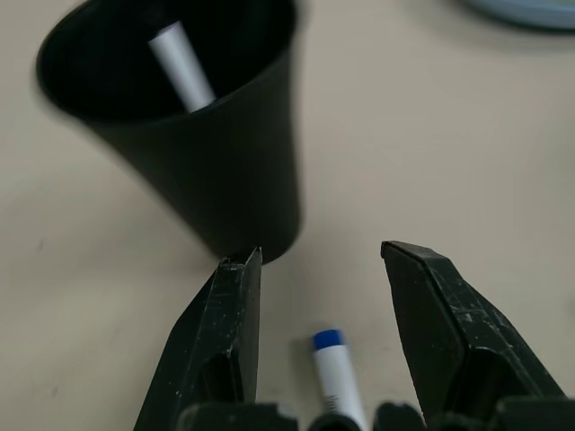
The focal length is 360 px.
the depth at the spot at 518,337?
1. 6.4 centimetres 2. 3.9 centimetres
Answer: 1. 6.4 centimetres
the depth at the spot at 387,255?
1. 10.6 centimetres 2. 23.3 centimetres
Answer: 1. 10.6 centimetres
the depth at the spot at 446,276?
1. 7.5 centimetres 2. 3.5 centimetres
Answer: 1. 7.5 centimetres
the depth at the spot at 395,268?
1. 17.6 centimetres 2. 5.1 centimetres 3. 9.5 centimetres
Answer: 3. 9.5 centimetres
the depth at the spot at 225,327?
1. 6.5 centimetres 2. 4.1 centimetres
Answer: 1. 6.5 centimetres
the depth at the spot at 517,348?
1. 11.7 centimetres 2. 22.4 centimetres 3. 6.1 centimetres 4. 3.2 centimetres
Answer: 3. 6.1 centimetres
